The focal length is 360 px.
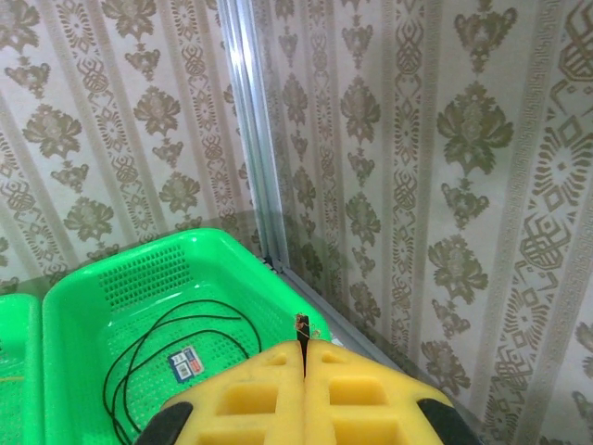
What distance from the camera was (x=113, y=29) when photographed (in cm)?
48.1

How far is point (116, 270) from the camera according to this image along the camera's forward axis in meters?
0.55

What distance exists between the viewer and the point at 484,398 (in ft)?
1.22

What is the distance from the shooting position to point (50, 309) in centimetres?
45.8

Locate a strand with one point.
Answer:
(301, 324)

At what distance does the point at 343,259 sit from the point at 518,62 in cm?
34.5

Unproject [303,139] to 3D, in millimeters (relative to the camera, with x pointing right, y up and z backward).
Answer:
(6, 120, -524)

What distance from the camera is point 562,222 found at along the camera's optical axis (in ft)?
0.82

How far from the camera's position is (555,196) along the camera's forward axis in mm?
248

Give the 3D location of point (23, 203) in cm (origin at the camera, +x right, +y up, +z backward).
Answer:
(-38.4, 2.6, -49.8)

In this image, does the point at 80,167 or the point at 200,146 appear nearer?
the point at 80,167

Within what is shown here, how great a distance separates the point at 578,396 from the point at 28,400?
474 millimetres

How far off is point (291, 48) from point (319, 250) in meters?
0.30

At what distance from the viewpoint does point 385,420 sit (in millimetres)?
59

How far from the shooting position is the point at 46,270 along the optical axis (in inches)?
21.32

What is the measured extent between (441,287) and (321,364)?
33.1cm

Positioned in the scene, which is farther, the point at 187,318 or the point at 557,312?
the point at 187,318

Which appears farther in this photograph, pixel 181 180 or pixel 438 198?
pixel 181 180
